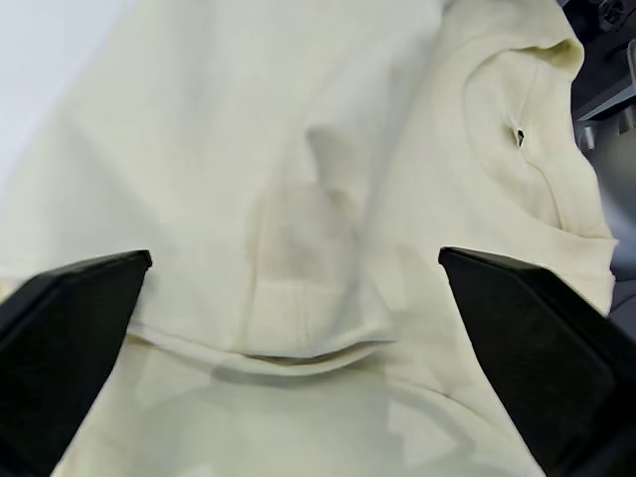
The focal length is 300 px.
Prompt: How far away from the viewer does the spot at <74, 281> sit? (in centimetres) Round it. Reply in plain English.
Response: The spot at <74, 281> appears at a camera distance of 7 centimeters.

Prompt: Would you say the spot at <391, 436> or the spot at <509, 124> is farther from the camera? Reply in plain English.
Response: From the camera's viewpoint, the farther of the spot at <391, 436> and the spot at <509, 124> is the spot at <509, 124>.

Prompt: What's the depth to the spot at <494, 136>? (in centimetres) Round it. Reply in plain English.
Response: The range from the camera to the spot at <494, 136> is 17 centimeters.

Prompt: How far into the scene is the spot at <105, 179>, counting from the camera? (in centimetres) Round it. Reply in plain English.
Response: The distance from the camera to the spot at <105, 179> is 11 centimeters.

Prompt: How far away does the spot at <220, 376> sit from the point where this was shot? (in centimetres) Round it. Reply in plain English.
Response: The z-distance from the camera to the spot at <220, 376> is 10 centimeters.

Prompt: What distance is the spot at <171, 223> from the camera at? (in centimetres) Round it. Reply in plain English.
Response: The estimated depth of the spot at <171, 223> from the camera is 11 centimeters.

